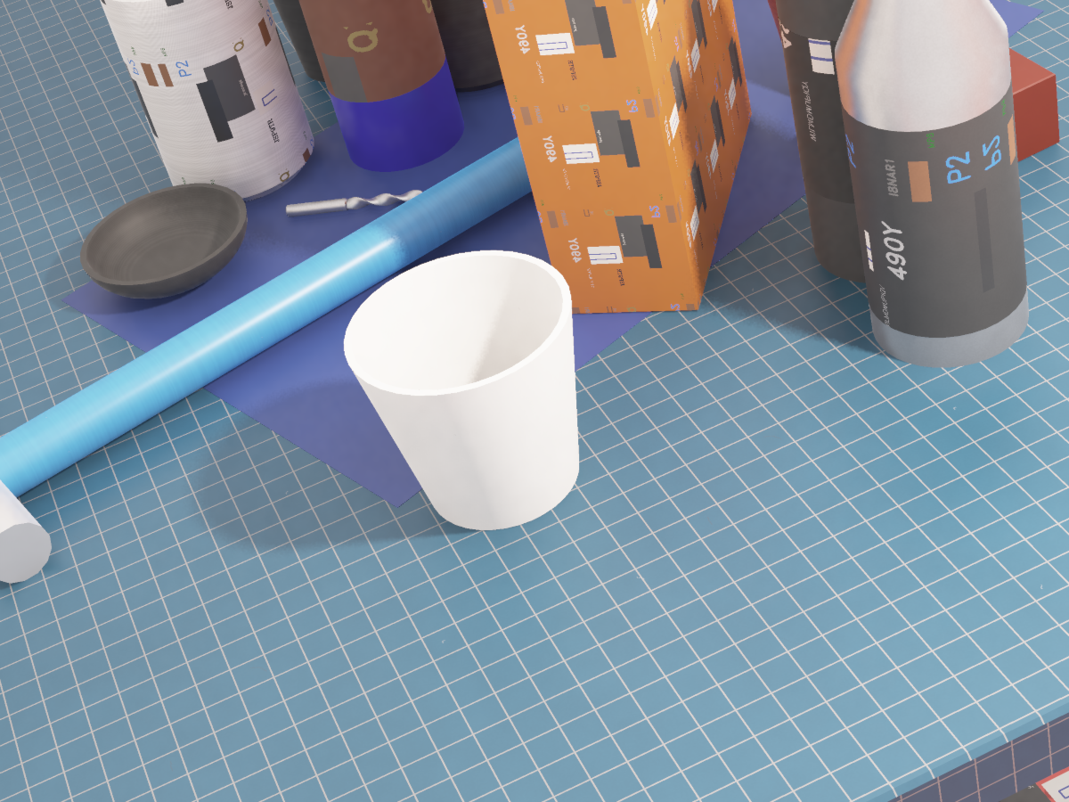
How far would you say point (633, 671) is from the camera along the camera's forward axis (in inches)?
26.69

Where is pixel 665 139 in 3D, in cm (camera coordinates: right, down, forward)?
(5.2, -10.3, 77.8)

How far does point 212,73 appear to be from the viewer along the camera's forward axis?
92.5cm

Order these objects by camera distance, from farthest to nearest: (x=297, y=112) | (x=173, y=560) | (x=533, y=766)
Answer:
(x=297, y=112) > (x=173, y=560) > (x=533, y=766)

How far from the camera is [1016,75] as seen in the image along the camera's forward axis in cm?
84.9

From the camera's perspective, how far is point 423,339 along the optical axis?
2.510 ft

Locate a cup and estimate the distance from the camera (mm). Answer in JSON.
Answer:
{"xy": [493, 423], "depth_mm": 705}

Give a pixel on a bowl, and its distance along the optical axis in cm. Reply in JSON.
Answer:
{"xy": [166, 241], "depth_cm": 95.5}

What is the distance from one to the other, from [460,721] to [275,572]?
118 millimetres

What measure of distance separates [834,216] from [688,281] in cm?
6.5

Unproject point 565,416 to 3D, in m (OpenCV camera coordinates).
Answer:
(0.011, 0.006, 0.731)

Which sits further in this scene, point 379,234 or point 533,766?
point 379,234

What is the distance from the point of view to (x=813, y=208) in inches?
32.04

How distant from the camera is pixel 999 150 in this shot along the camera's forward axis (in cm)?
71.3

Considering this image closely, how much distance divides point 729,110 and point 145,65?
0.274 m

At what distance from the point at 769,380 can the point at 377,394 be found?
0.167 meters

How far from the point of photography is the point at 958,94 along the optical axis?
690mm

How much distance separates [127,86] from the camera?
1.101 meters

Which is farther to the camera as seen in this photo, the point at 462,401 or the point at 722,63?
the point at 722,63
